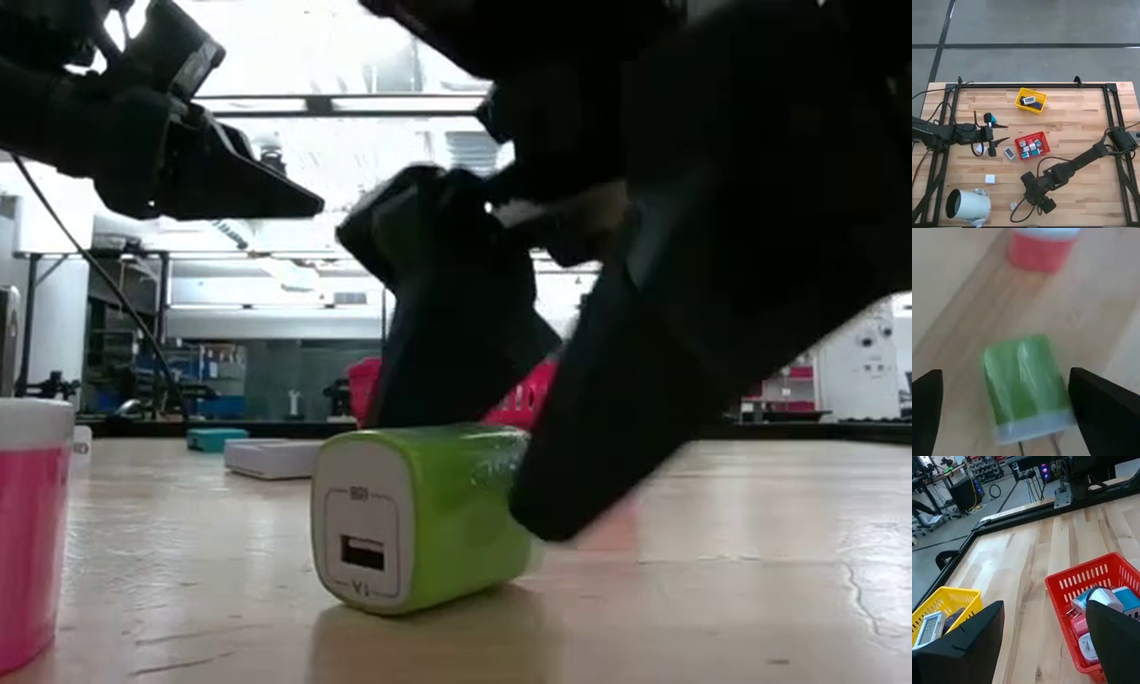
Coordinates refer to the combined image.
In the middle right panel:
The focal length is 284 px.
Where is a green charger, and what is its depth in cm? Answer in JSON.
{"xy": [1024, 388], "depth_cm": 9.5}
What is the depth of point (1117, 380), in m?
0.123
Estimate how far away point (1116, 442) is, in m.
0.076
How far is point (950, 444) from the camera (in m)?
0.118
